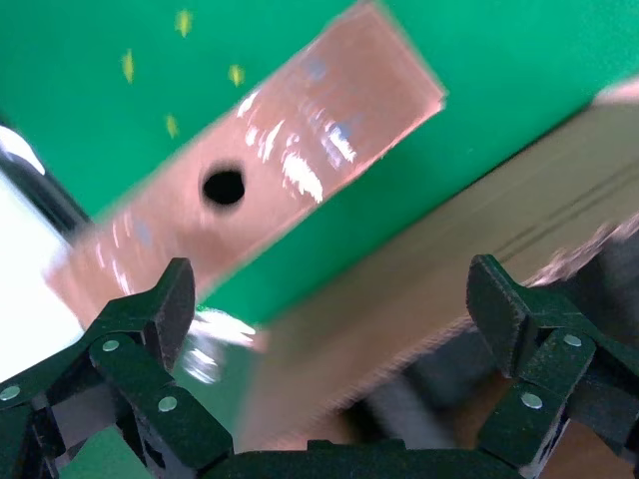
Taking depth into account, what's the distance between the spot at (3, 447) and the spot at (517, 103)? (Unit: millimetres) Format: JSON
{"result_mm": 377}

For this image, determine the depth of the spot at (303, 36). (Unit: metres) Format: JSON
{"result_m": 0.344}

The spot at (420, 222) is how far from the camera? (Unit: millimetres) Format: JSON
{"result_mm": 374}

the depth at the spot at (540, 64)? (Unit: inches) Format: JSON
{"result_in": 13.4}

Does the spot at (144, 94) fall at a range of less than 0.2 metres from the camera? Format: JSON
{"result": false}

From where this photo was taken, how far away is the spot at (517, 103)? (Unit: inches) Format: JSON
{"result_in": 13.8}

